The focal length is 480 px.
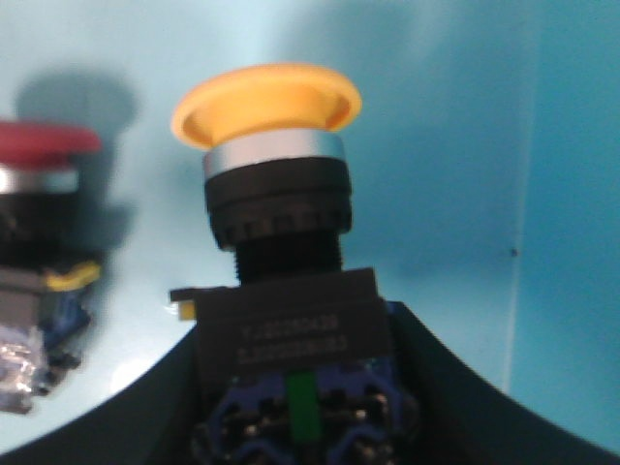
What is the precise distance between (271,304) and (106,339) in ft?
0.363

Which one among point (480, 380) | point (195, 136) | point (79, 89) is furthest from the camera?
point (79, 89)

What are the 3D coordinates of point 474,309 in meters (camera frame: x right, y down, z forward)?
(0.064, 0.034, 0.184)

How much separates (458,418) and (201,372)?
41 millimetres

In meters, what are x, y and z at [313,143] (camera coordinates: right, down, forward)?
(0.001, -0.016, 0.097)

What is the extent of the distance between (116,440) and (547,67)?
0.583ft

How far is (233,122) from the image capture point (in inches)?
3.89

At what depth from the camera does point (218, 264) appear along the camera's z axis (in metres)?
0.173

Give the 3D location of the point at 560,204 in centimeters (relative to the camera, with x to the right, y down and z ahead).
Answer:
(8.8, -0.6, 16.6)

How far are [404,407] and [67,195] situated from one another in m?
0.110

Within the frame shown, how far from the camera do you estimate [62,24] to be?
158 millimetres

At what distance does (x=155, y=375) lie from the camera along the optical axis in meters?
0.080

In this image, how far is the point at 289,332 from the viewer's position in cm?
8.6

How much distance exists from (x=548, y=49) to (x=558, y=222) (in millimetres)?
62

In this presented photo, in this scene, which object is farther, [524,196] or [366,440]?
[524,196]

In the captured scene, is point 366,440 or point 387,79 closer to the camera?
point 366,440

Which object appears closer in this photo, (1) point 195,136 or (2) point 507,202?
(1) point 195,136

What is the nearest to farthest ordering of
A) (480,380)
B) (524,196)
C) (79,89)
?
(480,380) → (79,89) → (524,196)

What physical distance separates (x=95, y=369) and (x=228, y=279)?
0.058 m

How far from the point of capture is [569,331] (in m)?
0.162

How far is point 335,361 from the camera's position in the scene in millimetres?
86

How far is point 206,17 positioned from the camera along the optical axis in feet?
0.526

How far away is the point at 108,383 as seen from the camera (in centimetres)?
17.6
